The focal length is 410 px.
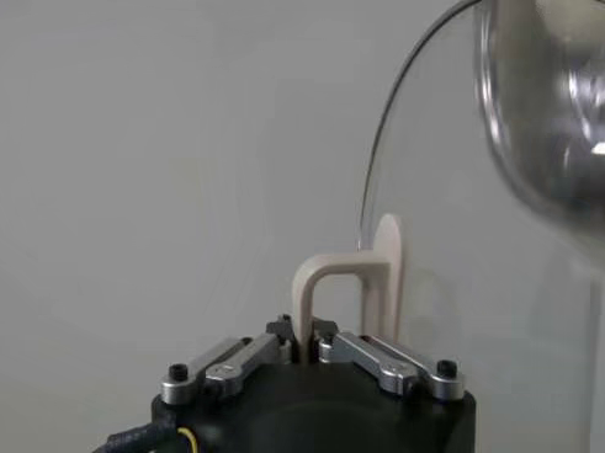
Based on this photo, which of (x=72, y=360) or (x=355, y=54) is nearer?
(x=355, y=54)

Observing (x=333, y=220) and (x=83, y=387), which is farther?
(x=83, y=387)

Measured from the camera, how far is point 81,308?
57.5cm

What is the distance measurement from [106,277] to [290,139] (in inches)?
12.89

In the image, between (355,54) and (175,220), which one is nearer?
(355,54)

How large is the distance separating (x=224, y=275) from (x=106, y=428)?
321mm

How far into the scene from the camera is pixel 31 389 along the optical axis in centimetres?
60.3

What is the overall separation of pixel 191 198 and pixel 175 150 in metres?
0.07

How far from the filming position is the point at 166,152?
20.93 inches

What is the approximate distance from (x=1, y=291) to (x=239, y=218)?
1.253 feet

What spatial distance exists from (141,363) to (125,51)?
0.44 metres

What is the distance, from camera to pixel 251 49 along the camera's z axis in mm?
505

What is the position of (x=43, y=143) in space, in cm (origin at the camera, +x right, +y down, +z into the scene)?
(-35.7, -11.5, 53.5)

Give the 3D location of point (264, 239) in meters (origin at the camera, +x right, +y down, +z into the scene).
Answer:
(-0.053, 0.018, 0.548)

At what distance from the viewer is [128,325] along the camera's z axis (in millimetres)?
579

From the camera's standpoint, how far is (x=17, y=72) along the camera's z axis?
52.0 centimetres

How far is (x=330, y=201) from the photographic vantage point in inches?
21.09

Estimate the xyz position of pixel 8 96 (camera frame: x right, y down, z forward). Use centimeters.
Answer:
(-40.2, -17.7, 52.5)

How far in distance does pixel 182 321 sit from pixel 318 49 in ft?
1.35

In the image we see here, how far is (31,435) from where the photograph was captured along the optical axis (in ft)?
2.02

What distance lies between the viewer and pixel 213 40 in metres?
0.51
